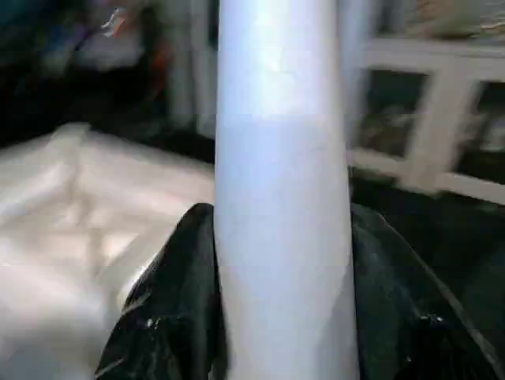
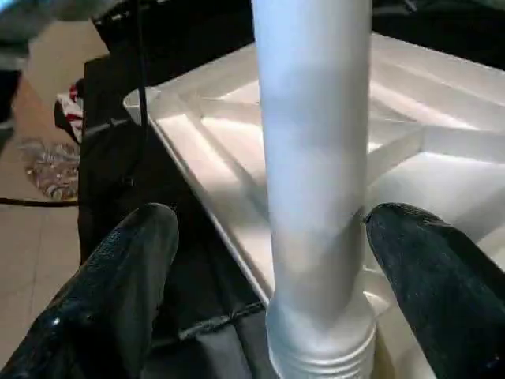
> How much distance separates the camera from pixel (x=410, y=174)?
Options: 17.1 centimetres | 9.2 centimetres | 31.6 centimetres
31.6 centimetres
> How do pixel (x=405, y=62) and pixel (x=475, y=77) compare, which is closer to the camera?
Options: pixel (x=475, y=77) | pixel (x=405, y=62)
pixel (x=475, y=77)
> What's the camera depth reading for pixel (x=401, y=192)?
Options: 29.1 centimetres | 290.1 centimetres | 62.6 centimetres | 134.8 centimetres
29.1 centimetres
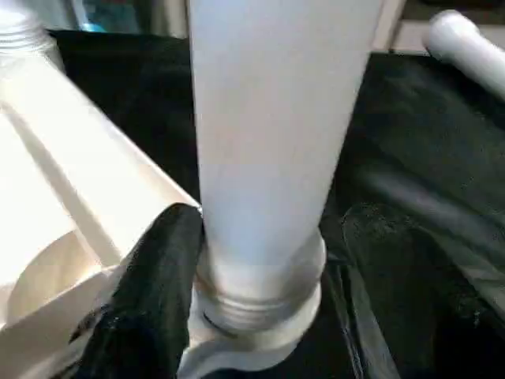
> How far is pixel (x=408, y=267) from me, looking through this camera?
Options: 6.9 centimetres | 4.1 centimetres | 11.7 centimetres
6.9 centimetres
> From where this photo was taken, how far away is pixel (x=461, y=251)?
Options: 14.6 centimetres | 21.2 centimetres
21.2 centimetres
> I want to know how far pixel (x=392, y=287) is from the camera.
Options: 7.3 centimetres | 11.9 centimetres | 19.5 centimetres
7.3 centimetres
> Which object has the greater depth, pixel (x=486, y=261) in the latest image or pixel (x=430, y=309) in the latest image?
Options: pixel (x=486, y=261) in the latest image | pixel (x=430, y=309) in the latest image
pixel (x=486, y=261) in the latest image
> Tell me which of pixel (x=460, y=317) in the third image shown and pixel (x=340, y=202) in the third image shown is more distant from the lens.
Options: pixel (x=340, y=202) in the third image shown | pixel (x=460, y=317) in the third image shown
pixel (x=340, y=202) in the third image shown
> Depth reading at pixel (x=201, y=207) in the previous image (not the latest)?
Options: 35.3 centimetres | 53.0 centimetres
35.3 centimetres
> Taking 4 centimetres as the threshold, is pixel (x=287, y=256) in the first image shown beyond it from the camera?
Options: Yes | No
Yes
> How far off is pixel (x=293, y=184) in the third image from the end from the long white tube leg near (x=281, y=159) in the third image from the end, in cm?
0.8 centimetres
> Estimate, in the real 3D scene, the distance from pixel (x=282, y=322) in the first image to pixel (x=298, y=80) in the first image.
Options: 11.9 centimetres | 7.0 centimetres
7.0 centimetres
